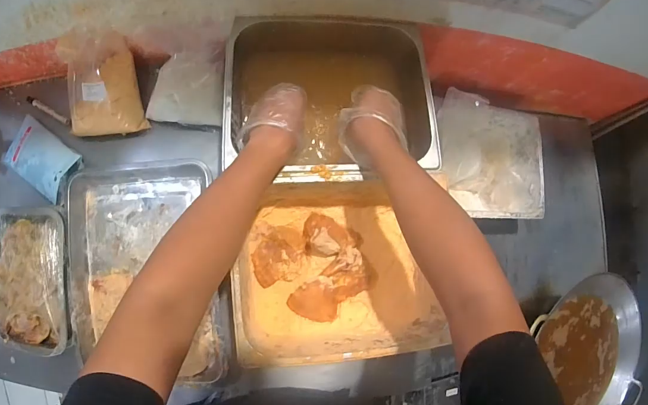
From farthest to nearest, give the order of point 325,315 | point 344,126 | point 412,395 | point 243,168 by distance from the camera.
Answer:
1. point 412,395
2. point 325,315
3. point 344,126
4. point 243,168

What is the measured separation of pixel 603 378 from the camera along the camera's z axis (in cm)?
70.5

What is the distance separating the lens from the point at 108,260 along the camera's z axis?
1.913ft

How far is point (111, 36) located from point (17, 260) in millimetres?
440

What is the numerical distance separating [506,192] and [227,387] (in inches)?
31.34

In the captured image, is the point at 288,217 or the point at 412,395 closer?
the point at 288,217

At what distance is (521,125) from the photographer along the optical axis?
33.40 inches

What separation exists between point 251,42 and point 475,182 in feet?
2.08

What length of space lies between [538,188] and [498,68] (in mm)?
316

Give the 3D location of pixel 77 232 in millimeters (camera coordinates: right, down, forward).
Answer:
(-450, 58, 559)

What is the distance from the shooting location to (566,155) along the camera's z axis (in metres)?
0.98

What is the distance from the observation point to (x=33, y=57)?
516 millimetres

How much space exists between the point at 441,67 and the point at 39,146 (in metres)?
0.83

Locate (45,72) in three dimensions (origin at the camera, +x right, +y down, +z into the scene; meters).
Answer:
(-0.589, -0.268, 0.572)

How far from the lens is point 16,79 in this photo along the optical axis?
1.831 ft

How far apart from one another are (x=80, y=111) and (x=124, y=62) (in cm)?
12.3

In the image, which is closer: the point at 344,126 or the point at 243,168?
the point at 243,168

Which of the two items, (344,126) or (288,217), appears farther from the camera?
(288,217)

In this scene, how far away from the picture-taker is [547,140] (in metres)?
0.96

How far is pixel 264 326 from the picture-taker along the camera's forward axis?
583 mm

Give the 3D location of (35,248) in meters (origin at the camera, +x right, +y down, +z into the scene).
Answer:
(-0.514, 0.087, 0.502)

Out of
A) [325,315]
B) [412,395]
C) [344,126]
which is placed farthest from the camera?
[412,395]

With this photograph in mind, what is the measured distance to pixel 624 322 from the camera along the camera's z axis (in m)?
0.71
